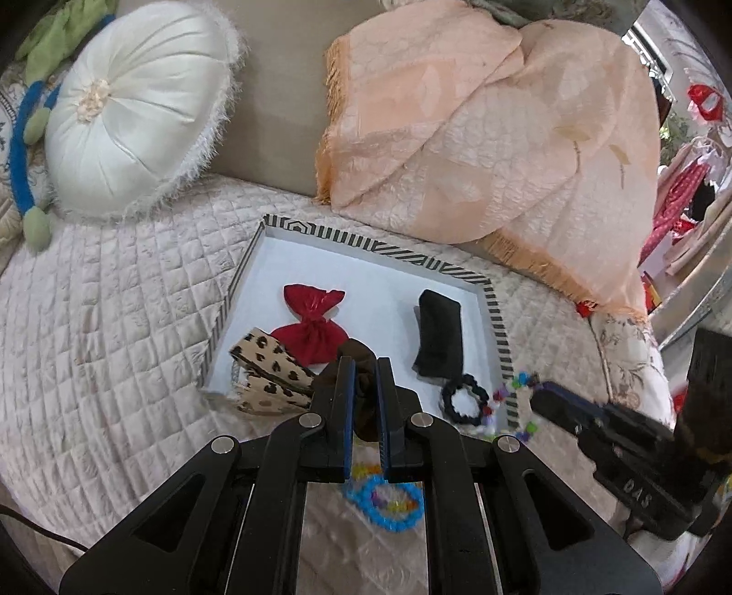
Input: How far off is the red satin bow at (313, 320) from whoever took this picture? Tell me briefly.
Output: Maybe 280 millimetres.
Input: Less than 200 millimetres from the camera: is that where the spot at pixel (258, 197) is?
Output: no
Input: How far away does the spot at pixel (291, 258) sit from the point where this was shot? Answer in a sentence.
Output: I'd estimate 342 millimetres.
